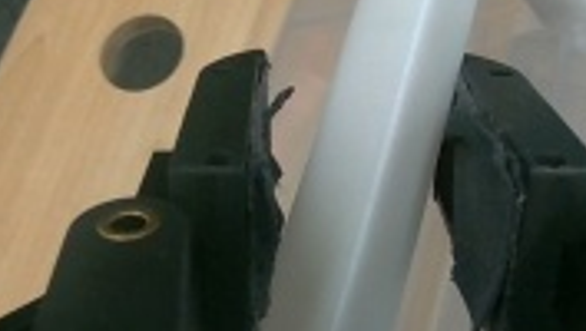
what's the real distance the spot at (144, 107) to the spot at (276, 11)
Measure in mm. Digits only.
91
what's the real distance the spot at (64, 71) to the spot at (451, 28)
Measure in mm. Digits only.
346
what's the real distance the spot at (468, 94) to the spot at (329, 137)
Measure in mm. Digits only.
20
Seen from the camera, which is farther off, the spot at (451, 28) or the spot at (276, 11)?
spot at (276, 11)
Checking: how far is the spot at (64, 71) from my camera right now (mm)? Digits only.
412
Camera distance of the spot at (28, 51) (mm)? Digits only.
422
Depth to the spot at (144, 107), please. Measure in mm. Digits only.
394
